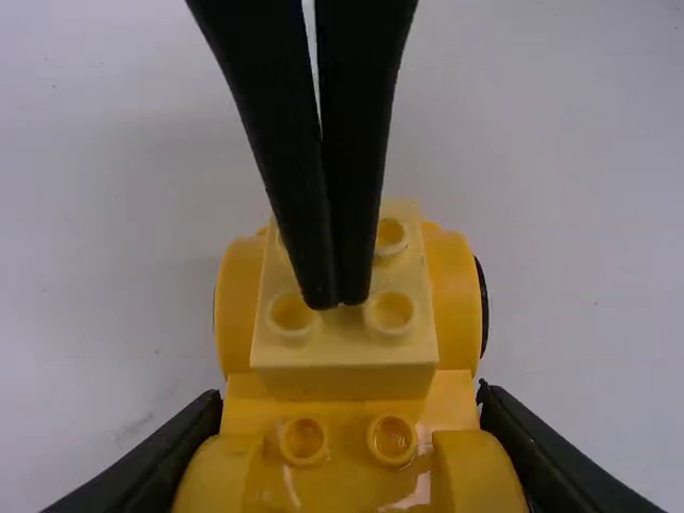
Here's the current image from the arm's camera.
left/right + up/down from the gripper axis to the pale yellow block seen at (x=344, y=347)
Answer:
left by 0.2 cm; up by 2.6 cm
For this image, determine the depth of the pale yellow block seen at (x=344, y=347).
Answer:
roughly 7.4 cm
